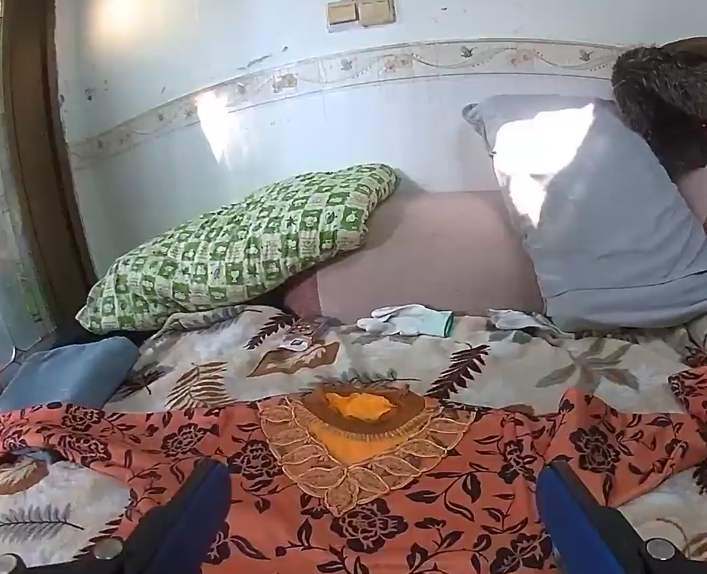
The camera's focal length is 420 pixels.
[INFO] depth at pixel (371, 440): 0.488 metres.
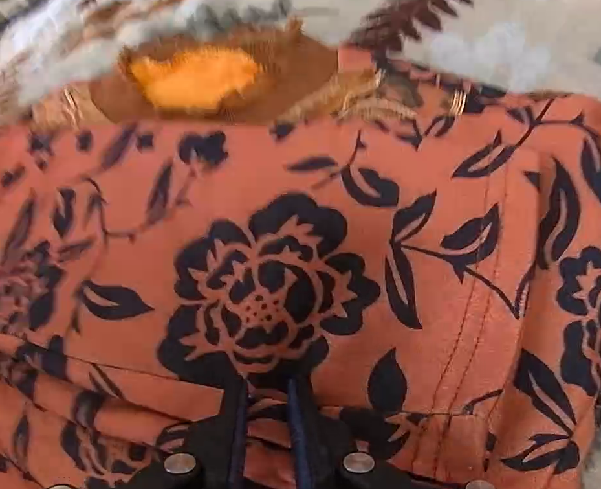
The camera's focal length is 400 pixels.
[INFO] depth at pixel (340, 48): 0.205 metres.
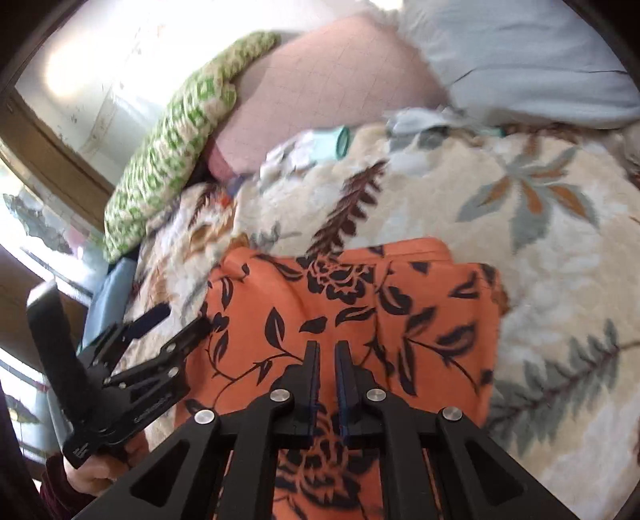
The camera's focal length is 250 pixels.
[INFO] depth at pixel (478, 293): 0.133 metres.
